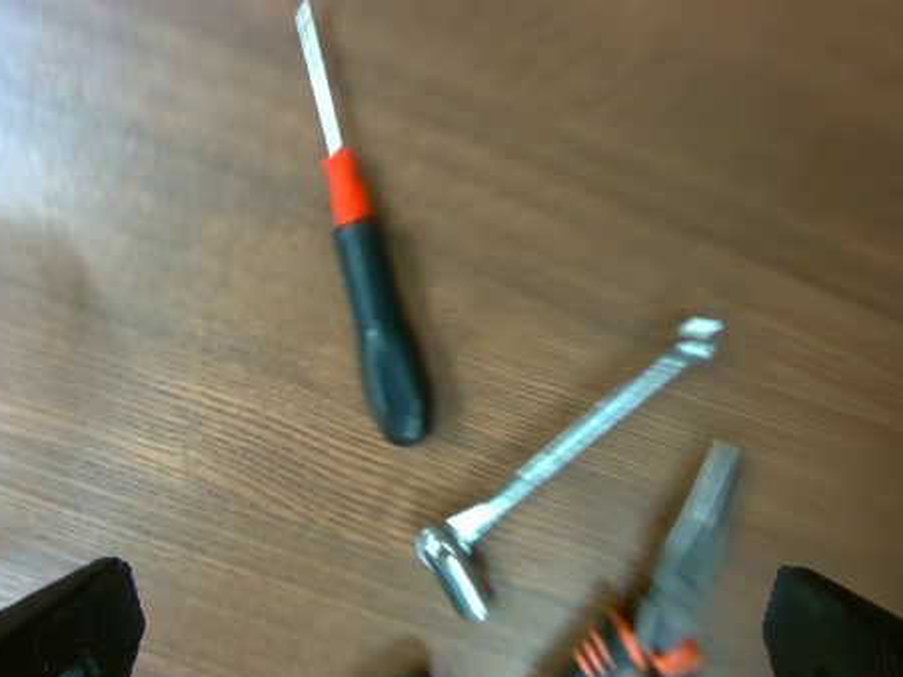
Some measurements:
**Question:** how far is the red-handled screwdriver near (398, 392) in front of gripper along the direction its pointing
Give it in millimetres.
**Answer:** 119 mm from the fingertips.

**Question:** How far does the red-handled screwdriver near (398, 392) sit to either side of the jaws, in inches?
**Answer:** That's 0.7 in to the left.

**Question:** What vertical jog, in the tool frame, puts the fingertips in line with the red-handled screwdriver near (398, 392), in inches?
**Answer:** Move the gripper 1.1 in down.

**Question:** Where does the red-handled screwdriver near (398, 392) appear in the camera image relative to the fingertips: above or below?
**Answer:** The red-handled screwdriver near (398, 392) appears above the fingertips in the camera image.

